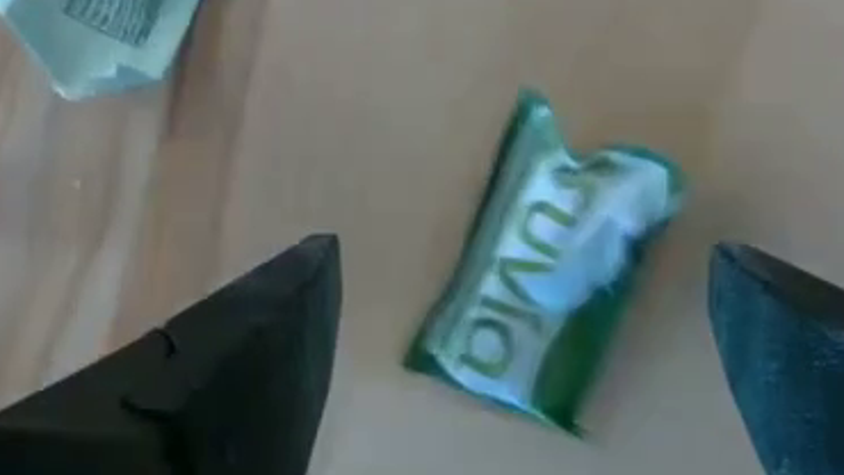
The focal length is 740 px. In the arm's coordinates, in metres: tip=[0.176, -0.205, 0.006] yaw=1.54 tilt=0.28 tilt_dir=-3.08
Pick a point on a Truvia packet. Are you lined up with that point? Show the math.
Truvia packet: at (546, 293)
Where the gripper would land: (533, 266)
Gap right in the picture: about 0.002 m
Gap up in the picture: about -0.004 m
Picture right, in the arm's axes = (cos(yaw), sin(yaw)) = (cos(1.54), sin(1.54)) = (0.031, 1.000)
Picture up, in the arm's axes = (-sin(yaw), cos(yaw)) = (-1.000, 0.031)
Move = gap right * picture right + gap up * picture up = 0.002 * (0.031, 1.000) + (-0.004) * (-1.000, 0.031) = (0.004, 0.002) m
New position = tip + move = (0.176, -0.205) + (0.004, 0.002) = (0.180, -0.203) m
Distance to move = sqrt(0.004^2 + 0.002^2) = 0.004 m
Lined up (within 0.02 m)? 0.004 < 0.02, so yes
